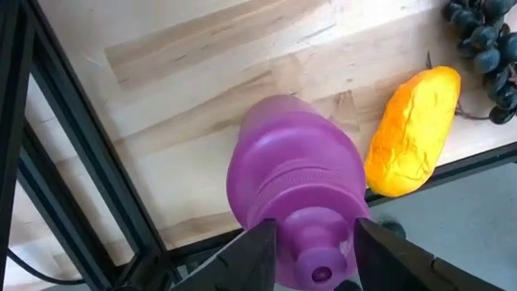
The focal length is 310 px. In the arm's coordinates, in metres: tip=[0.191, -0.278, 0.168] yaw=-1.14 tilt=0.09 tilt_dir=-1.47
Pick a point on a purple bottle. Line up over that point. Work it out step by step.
Purple bottle: at (296, 176)
Spot straight below the gripper: (317, 229)
Offset right in the image ≈ -0.006 m
Offset up in the image ≈ 0.015 m
Image right, in the arm's axes = (cos(yaw), sin(yaw)) = (cos(-1.14), sin(-1.14)) = (0.418, -0.909)
Image up, in the arm's axes = (-sin(yaw), cos(yaw)) = (0.909, 0.418)
Move = offset right * image right + offset up * image up = -0.006 * (0.418, -0.909) + 0.015 * (0.909, 0.418) = (0.011, 0.012) m
Goal = tip + move = (0.191, -0.278) + (0.011, 0.012) = (0.202, -0.266) m
Length of the move = sqrt(0.011^2 + 0.012^2) = 0.016 m
Lined up before moving (within 0.02 m)? 0.016 < 0.02, so yes
